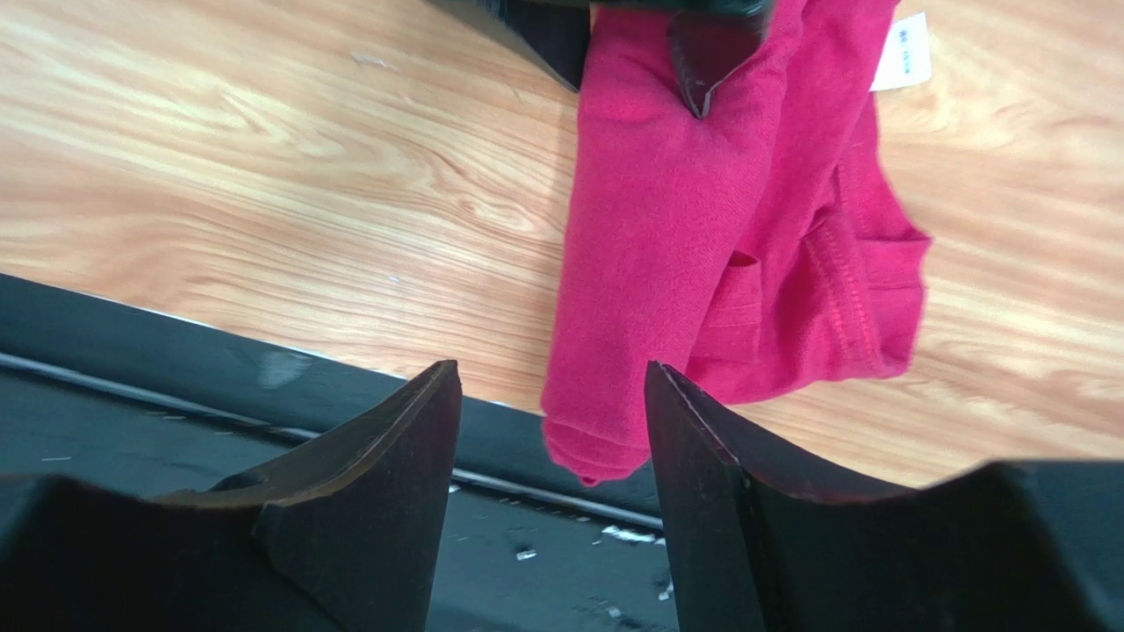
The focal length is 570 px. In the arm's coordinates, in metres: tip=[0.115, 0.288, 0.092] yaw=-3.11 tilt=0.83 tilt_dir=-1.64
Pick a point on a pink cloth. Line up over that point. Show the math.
Pink cloth: at (759, 304)
Spot straight below the gripper: (533, 344)
Gap right in the picture: about 0.090 m
Gap up in the picture: about 0.016 m
Picture right, in the arm's axes = (cos(yaw), sin(yaw)) = (cos(-3.11), sin(-3.11)) = (-1.000, -0.032)
Picture up, in the arm's axes = (-sin(yaw), cos(yaw)) = (0.032, -1.000)
Move = gap right * picture right + gap up * picture up = 0.090 * (-1.000, -0.032) + 0.016 * (0.032, -1.000) = (-0.089, -0.019) m
Goal = tip + move = (0.115, 0.288) + (-0.089, -0.019) = (0.026, 0.269) m
Length of the move = sqrt((-0.089)^2 + (-0.019)^2) = 0.091 m
Already lined up (within 0.02 m)? 0.091 >= 0.02, so no
